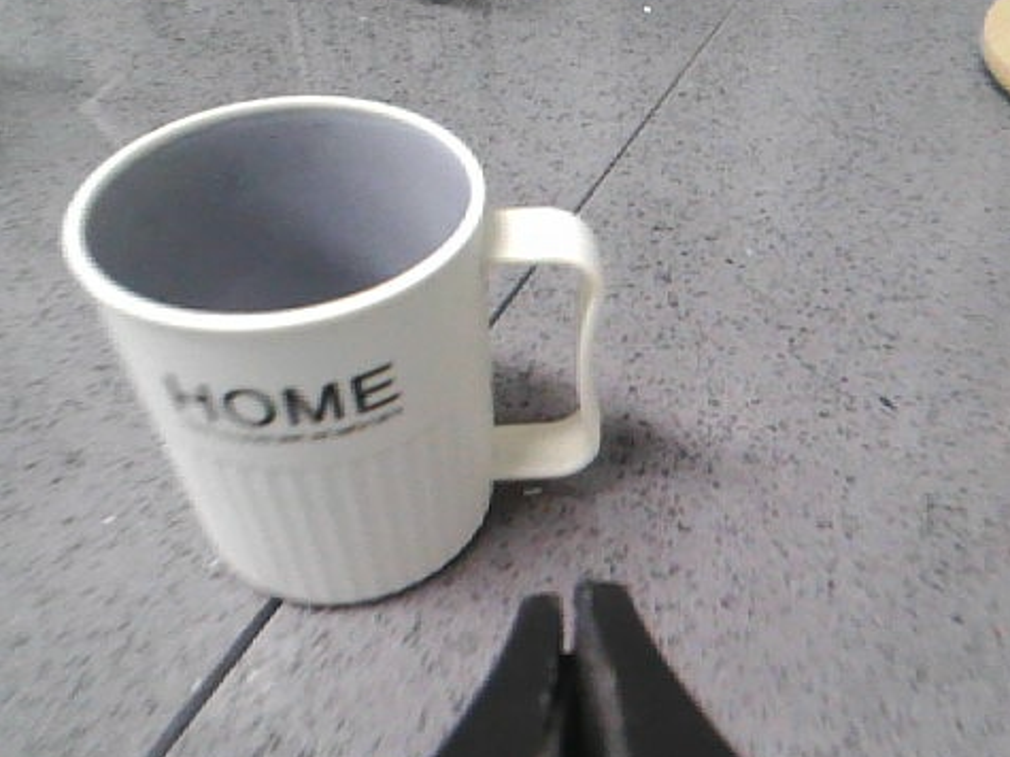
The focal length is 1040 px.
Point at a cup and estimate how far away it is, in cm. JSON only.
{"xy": [285, 256], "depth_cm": 25.3}
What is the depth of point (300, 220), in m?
0.248
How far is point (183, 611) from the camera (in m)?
0.254
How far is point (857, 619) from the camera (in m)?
0.252
